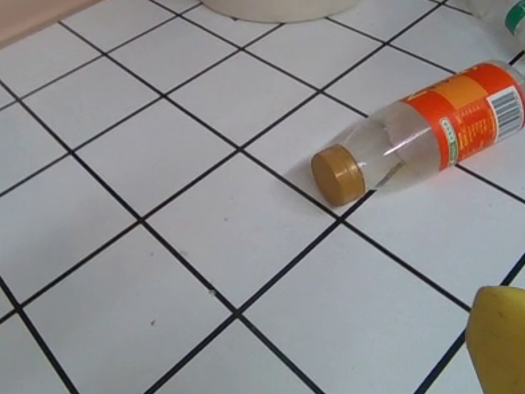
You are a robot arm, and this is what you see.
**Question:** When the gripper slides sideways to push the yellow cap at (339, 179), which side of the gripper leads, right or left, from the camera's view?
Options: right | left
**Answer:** right

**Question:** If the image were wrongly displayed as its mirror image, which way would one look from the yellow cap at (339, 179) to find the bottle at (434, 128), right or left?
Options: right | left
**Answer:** left

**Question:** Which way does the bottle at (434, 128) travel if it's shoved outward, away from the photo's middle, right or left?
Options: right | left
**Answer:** right

